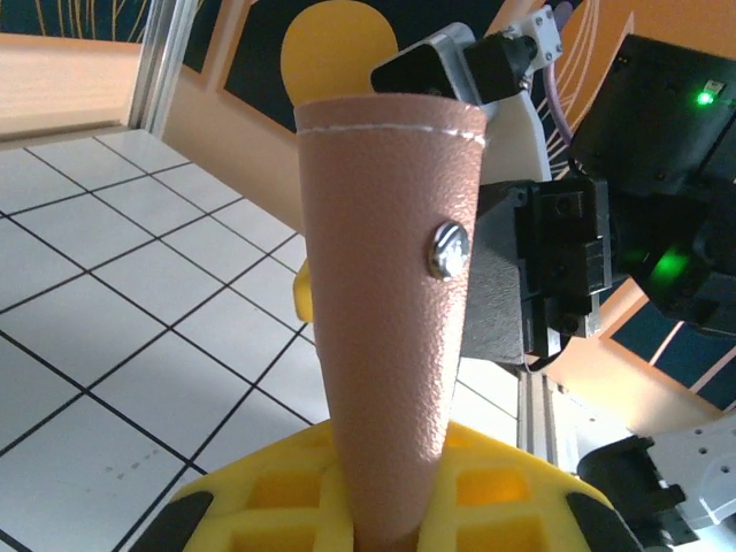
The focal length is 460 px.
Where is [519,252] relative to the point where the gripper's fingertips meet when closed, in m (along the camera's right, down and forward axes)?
(0.056, -0.044, 0.076)

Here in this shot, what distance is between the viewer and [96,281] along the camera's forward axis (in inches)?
17.40

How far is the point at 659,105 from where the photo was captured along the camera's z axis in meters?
0.190

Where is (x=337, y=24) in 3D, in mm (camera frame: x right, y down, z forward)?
(-39, -350, 623)

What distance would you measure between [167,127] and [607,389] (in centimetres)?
83.1

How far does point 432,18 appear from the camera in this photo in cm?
58.5

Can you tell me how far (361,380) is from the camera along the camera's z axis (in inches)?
2.02

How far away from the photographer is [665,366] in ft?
2.193

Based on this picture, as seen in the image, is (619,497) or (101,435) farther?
(619,497)

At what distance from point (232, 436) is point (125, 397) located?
0.092m

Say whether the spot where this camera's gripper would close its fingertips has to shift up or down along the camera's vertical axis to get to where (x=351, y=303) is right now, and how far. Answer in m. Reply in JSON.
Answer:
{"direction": "up", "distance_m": 0.031}

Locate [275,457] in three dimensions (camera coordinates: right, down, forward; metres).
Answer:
(-0.015, 0.029, 0.073)

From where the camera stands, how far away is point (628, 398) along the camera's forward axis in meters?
0.707

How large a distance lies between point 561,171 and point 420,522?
2.054 ft

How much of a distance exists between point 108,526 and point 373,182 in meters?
0.347

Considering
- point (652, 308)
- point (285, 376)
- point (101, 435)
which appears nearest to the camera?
point (101, 435)

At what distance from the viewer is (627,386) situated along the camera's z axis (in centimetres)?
70.0

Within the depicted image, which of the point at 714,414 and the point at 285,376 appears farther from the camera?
the point at 714,414

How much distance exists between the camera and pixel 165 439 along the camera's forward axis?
0.357 meters

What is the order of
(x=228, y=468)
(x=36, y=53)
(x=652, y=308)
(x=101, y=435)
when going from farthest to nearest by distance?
1. (x=652, y=308)
2. (x=36, y=53)
3. (x=101, y=435)
4. (x=228, y=468)

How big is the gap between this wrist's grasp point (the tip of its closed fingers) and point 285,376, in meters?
0.388

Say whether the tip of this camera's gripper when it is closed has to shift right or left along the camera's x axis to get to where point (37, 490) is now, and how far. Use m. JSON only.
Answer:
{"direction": "left", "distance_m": 0.214}

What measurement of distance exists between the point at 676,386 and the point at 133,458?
726 mm

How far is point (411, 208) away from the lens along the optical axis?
4.7 cm

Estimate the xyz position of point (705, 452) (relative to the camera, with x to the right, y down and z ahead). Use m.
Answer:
(0.272, 0.139, 0.360)

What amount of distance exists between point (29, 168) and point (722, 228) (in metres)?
0.638

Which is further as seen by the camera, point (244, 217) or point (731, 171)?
point (244, 217)
